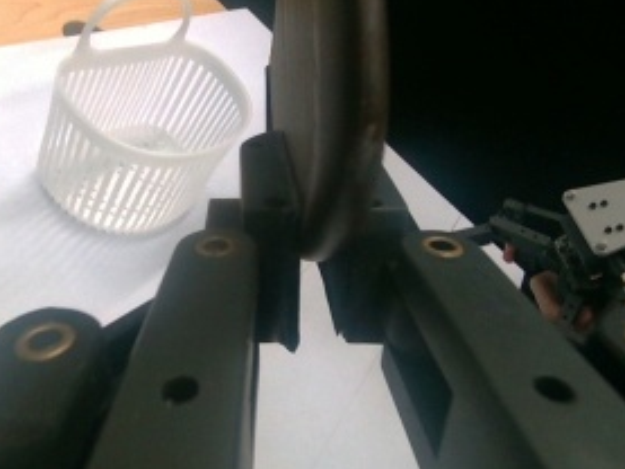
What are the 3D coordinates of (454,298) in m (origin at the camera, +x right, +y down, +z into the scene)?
(0.019, 0.009, 0.069)

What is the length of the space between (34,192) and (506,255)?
0.369 m

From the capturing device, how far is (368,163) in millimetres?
74

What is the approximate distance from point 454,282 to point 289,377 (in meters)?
0.293

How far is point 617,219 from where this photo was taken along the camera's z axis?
1.133 ft

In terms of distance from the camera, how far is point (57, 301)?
11.09 inches

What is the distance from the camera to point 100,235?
0.323 meters

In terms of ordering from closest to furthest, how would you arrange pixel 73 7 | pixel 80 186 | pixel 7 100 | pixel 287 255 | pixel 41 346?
pixel 41 346, pixel 287 255, pixel 80 186, pixel 7 100, pixel 73 7

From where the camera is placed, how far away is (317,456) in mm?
325

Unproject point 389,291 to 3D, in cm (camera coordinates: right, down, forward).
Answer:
(1.3, 1.0, 8.7)

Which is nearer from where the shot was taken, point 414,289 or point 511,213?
point 414,289

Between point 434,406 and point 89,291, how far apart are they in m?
0.273

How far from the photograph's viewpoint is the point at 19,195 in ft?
1.004

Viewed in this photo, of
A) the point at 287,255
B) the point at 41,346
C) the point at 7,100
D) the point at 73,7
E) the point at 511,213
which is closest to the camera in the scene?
the point at 41,346

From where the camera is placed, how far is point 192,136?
0.394m

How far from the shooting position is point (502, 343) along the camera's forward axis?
62 millimetres

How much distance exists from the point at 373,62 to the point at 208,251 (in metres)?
0.039

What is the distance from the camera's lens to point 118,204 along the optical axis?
298 millimetres

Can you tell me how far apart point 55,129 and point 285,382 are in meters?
0.222

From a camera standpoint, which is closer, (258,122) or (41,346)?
(41,346)

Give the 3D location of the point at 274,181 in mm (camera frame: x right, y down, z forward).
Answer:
(-8, -11, 98)

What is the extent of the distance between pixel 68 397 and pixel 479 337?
4.9cm

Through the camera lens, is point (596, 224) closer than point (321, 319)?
Yes
